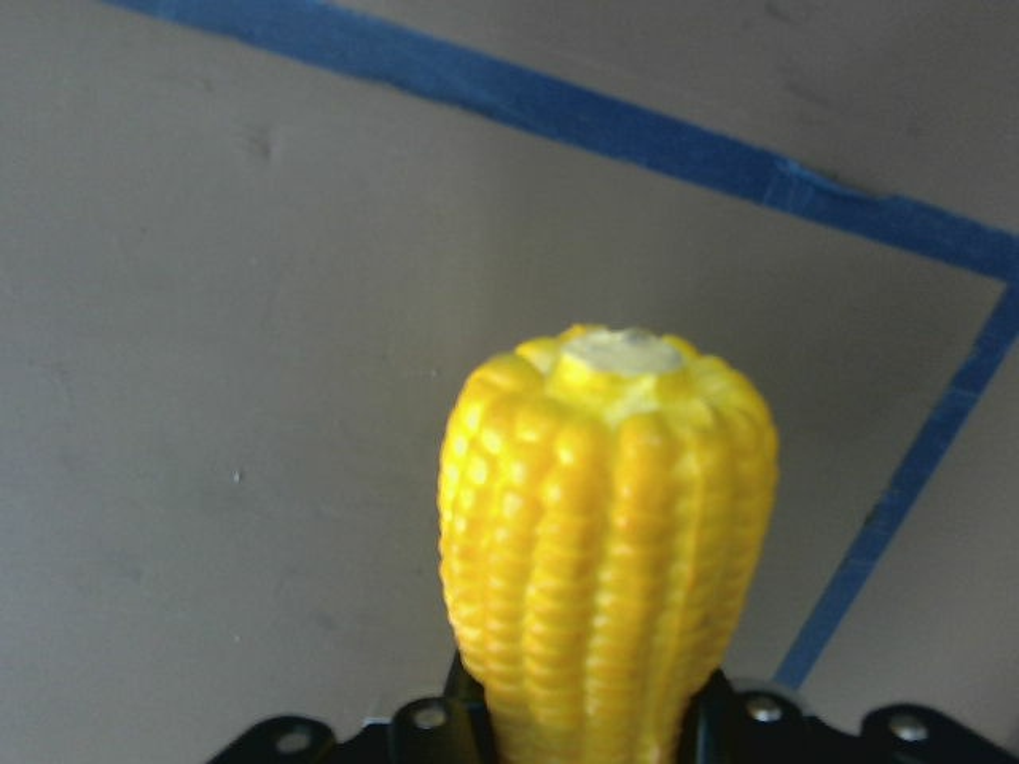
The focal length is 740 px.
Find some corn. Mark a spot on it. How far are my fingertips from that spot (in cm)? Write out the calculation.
Where the fingertips would meet: at (570, 649), depth ≈ 16.0 cm
Corn: at (607, 462), depth ≈ 9.7 cm
Forward = object depth - fingertip depth = 9.7 - 16.0 = -6.3 cm
Right of the fingertips ≈ 0.0 cm
Down from the fingertips ≈ -4.8 cm
Straight-line distance = √(forward² + right² + down²) = √((-6.3)² + 0.0² + (-4.8)²) = 7.9 cm
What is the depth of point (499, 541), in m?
0.102
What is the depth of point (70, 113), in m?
0.119
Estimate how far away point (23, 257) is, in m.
0.128
